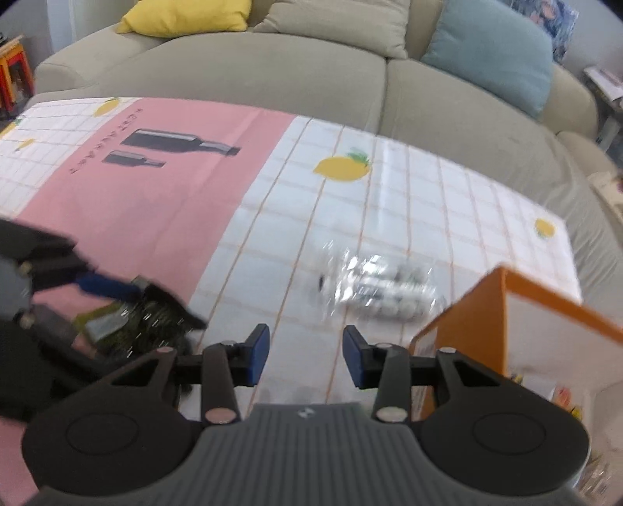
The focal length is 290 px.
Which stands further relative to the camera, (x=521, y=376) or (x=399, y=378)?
(x=521, y=376)

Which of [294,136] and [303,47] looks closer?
[294,136]

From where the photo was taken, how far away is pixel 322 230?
0.268m

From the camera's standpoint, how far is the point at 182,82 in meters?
0.431

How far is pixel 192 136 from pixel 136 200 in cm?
12.6

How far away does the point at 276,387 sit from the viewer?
18.6 centimetres

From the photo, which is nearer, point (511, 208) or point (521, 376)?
point (521, 376)

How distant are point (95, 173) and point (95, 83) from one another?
427mm

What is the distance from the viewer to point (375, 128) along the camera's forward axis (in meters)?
0.437

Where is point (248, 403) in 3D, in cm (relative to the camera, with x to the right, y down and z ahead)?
(-4.0, 9.4, 17.7)

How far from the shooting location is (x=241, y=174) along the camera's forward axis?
0.977 feet

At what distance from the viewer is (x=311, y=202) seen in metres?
0.287

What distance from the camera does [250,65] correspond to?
18.88 inches

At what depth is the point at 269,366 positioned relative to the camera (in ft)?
0.637

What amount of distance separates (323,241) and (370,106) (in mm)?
349

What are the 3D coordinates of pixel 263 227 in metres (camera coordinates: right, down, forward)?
(-0.040, -0.032, 0.261)

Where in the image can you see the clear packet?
[380, 290]

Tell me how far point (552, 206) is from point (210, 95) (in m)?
0.646
